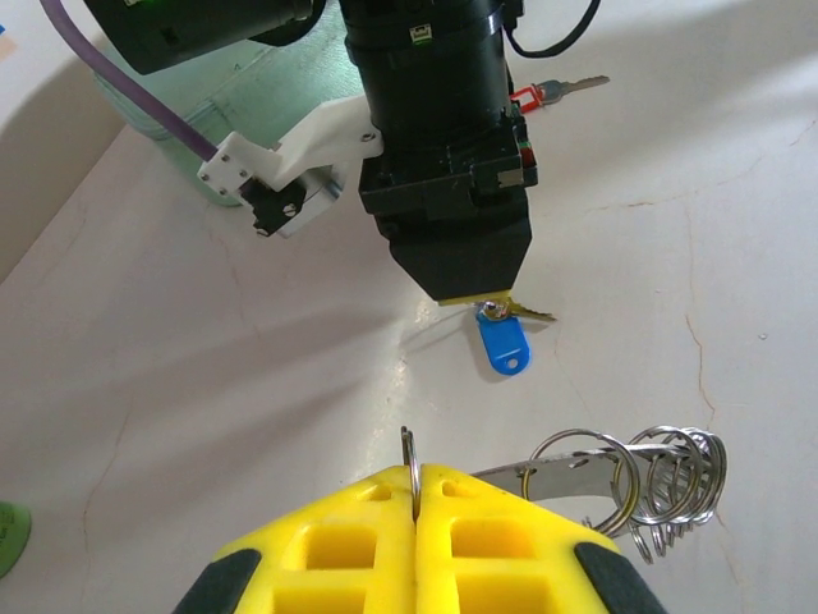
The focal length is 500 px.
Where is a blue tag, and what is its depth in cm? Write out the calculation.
Position in the image: (504, 339)
Endpoints: (485, 347), (525, 334)
Size in the image = sqrt((525 - 485)^2 + (347 - 334)^2) = 42 px
Real size: about 2.2 cm
Depth = focal length * real size / size in the image = 500 * 2.2 / 42 = 26.2 cm
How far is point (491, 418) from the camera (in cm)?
25.6
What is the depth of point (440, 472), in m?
0.09
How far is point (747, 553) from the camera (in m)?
0.19
